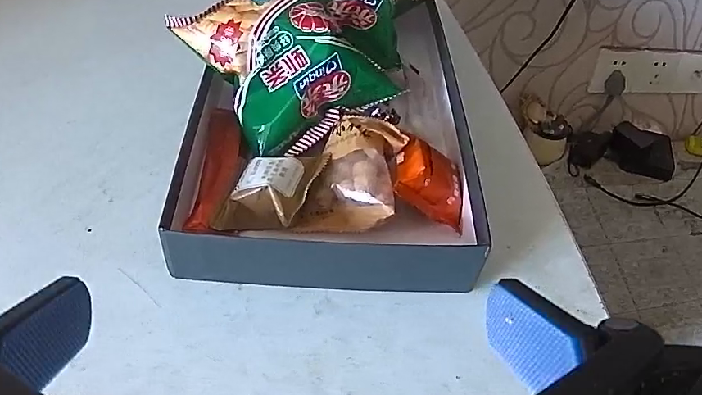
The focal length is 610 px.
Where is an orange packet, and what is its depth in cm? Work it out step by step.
Location: (426, 176)
Opposite edges: (393, 158), (462, 203)
Size in the image = √((462 - 393)² + (203 - 158)²) = 82 px
True size ≈ 4.9 cm
Distance = focal length · true size / size in the image = 610 · 4.9 / 82 = 36.5 cm
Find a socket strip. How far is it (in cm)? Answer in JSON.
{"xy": [668, 58], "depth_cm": 87.9}
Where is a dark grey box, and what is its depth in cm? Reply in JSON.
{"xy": [325, 262], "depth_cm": 31.4}
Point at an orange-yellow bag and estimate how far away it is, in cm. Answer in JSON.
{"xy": [222, 33], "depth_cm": 38.6}
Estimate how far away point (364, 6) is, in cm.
43.4
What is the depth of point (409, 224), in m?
0.356
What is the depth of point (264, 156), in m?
0.382
